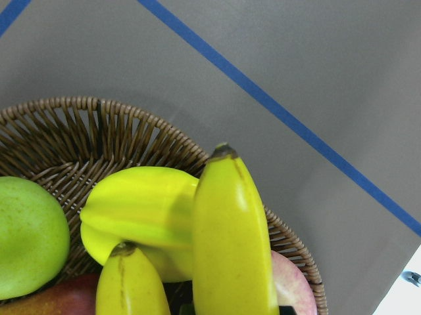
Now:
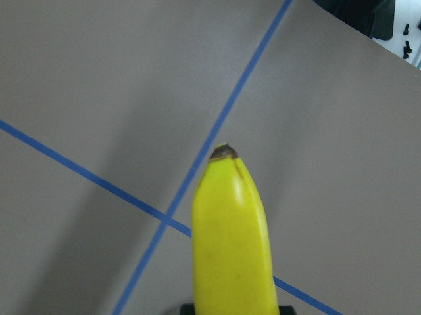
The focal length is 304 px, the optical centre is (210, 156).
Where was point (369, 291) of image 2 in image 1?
[360, 112]
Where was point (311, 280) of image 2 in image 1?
[277, 74]
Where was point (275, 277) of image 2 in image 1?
[220, 54]
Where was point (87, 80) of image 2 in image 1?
out of view
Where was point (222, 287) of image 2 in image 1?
moved
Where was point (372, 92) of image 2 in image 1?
out of view
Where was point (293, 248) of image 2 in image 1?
[259, 15]
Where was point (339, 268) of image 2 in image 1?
[325, 66]
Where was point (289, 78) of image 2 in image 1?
out of view
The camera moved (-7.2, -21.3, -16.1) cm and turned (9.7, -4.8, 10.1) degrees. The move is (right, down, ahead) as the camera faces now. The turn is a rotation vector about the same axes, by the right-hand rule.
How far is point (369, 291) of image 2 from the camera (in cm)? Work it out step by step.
In image 1: (360, 112)
Lens distortion: small
Without the rotation = (360, 112) rotated by (-9.7, 4.8, -10.1) degrees = (384, 134)
Shift in y = 134 − 291 = -157 px
Pixels from centre = 134 − 156 = -22 px
Depth = (focal length × move down − pixels from centre × move ahead) ÷ shift = (304 × (-21.3) − (-22) × (-16.1)) ÷ (-157) = (-6475.2 − 354.2) ÷ (-157) = -6829.4 ÷ (-157) = 43.5 cm
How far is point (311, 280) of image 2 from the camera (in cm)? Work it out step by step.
In image 1: (277, 74)
Lens distortion: small
Without the rotation = (277, 74) rotated by (-9.7, 4.8, -10.1) degrees = (291, 114)
Shift in y = 114 − 280 = -166 px
Pixels from centre = 114 − 156 = -42 px
Depth = (focal length × move down − pixels from centre × move ahead) ÷ shift = (304 × (-21.3) − (-42) × (-16.1)) ÷ (-166) = (-6475.2 − 676.2) ÷ (-166) = -7151.4 ÷ (-166) = 43.1 cm
